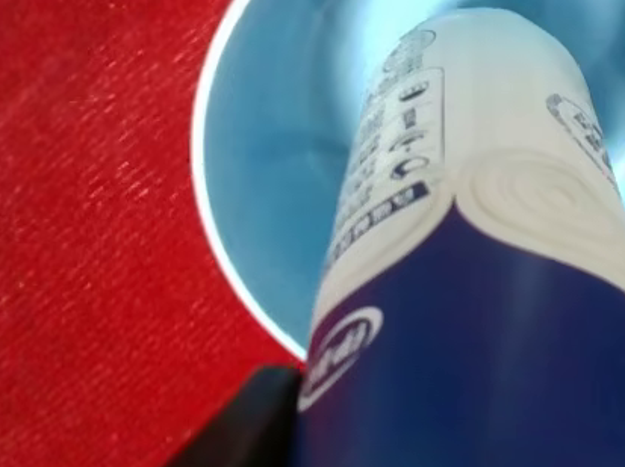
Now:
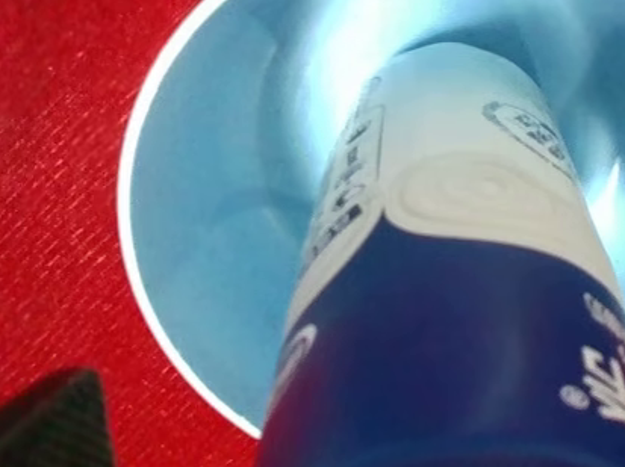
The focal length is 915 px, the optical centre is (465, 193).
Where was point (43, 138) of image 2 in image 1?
[98, 72]
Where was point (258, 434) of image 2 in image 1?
[302, 350]
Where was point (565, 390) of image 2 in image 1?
moved
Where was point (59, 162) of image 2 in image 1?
[111, 96]
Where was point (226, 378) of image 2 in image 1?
[275, 297]
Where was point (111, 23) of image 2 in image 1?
out of view
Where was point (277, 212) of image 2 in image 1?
[318, 155]
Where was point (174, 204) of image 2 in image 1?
[236, 131]
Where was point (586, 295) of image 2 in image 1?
moved
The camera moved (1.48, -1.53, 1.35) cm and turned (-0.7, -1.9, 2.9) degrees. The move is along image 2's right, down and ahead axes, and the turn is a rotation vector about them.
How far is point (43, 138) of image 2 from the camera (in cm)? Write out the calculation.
In image 1: (98, 72)
Lens distortion: small
With the camera's turn undone = (98, 72) rotated by (0.7, 1.9, -2.9) degrees = (126, 80)
Parallax in x = 126 − 43 = 83 px
Pixels from centre = 126 − 465 = -339 px
Depth = (focal length × move right − pixels from centre × move ahead) / parallax = (915 × 1.48 − (-339) × 1.35) / 83 = (1354.2 − (-457.65)) / 83 = 1811.85 / 83 = 21.8 cm
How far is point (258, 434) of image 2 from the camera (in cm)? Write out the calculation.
In image 1: (302, 350)
Lens distortion: small
With the camera's turn undone = (302, 350) rotated by (0.7, 1.9, -2.9) degrees = (341, 345)
Parallax in y = 345 − 434 = -89 px
Pixels from centre = 345 − 193 = 152 px
Depth = (focal length × move down − pixels from centre × move ahead) / parallax = (915 × (-1.53) − 152 × 1.35) / (-89) = (-1399.95 − 205.2) / (-89) = -1605.15 / (-89) = 18.0 cm
